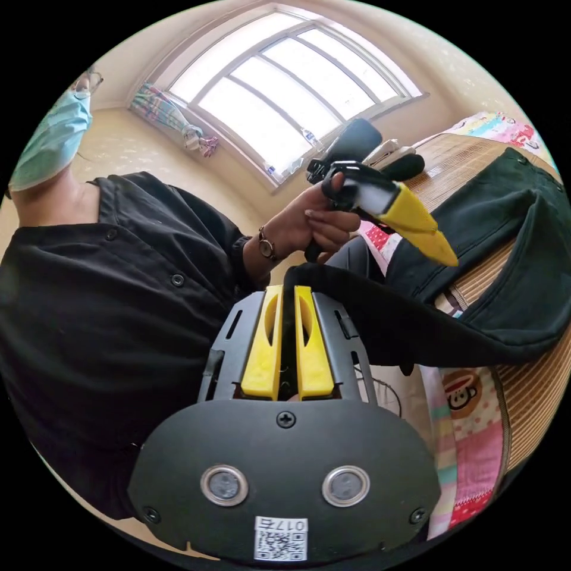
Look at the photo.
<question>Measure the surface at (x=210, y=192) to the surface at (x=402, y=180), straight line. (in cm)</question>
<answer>135.4 cm</answer>
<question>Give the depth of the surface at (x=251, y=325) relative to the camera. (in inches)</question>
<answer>3.3 in</answer>
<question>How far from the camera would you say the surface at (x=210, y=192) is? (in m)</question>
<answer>1.189 m</answer>
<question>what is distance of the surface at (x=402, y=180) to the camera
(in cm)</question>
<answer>47.0 cm</answer>
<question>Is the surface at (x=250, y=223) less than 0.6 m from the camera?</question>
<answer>No</answer>
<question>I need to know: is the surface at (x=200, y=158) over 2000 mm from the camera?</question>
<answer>No</answer>
